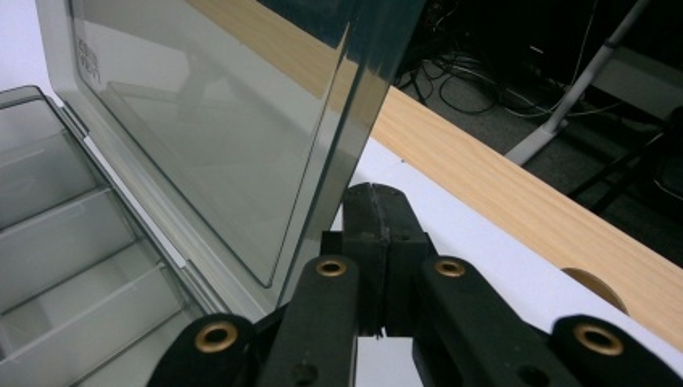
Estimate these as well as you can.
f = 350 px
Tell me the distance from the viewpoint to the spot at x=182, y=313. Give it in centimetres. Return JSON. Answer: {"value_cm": 16.2}
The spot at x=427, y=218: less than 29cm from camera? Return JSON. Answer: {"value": true}
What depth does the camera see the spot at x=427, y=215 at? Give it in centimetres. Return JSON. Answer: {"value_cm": 22.3}
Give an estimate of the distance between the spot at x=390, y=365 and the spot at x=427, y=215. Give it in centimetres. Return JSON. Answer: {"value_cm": 9.6}
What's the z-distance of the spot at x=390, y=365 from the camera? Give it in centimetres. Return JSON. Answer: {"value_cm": 16.1}
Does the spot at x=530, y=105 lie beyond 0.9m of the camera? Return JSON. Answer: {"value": true}
